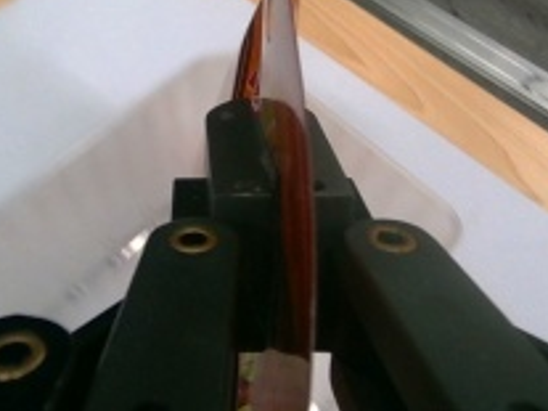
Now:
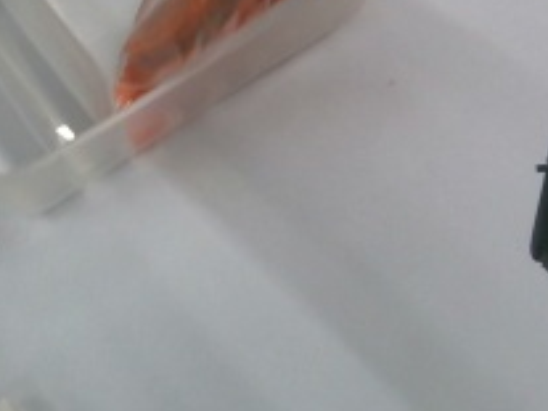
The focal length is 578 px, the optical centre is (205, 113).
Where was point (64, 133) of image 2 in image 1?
out of view
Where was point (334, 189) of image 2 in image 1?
out of view
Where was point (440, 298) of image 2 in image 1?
out of view
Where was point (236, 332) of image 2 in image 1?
out of view
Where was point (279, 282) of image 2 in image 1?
out of view
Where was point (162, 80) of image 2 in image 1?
out of view
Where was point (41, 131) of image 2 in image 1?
out of view
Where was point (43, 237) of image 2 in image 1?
out of view
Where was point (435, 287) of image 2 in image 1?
out of view
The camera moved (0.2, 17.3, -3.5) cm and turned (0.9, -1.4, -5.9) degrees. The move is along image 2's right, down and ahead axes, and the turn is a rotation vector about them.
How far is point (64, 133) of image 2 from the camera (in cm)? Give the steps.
Match in image 1: out of view, so can't triangulate
Depth ~ 26.4 cm
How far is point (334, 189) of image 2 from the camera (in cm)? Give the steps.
Match in image 1: out of view, so can't triangulate
Depth ~ 25.1 cm
